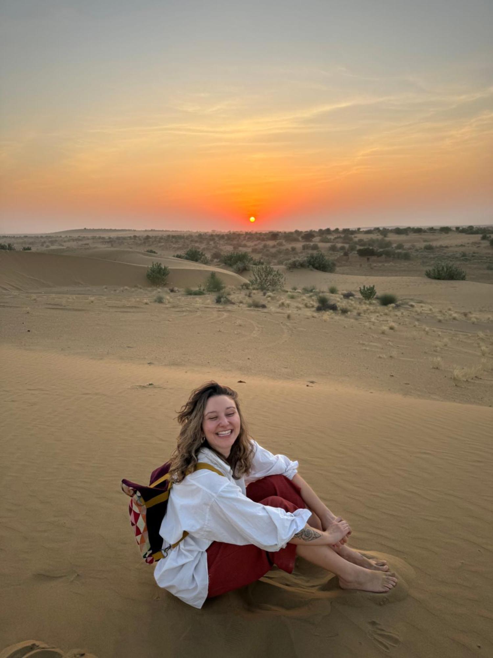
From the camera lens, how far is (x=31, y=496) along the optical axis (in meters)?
4.40

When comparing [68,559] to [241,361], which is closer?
[68,559]

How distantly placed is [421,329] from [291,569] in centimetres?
1579

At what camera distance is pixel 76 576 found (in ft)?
10.9

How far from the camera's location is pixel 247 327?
1650cm

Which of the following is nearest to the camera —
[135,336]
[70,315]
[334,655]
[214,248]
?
[334,655]

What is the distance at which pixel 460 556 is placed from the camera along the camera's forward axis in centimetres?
358

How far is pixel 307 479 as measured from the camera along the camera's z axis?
500cm

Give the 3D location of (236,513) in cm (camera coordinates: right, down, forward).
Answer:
(-5, 98, 265)

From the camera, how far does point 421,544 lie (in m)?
3.74

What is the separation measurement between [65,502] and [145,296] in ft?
68.6

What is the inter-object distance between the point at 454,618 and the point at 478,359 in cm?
1165

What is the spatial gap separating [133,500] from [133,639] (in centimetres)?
75

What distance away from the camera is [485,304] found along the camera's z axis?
26094 millimetres

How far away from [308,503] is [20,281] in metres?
30.6

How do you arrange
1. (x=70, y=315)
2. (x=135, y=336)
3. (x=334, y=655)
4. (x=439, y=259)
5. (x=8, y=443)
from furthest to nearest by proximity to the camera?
(x=439, y=259) → (x=70, y=315) → (x=135, y=336) → (x=8, y=443) → (x=334, y=655)

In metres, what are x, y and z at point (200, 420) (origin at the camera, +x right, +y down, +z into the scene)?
(-0.27, 0.54, 2.95)

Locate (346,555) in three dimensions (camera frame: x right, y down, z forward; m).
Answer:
(0.65, 1.47, 3.22)

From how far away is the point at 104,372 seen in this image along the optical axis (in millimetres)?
9914

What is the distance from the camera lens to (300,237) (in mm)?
73750

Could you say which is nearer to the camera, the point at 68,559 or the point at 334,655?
the point at 334,655

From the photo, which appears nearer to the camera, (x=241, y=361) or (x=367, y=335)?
(x=241, y=361)

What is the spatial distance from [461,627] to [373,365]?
31.7 feet
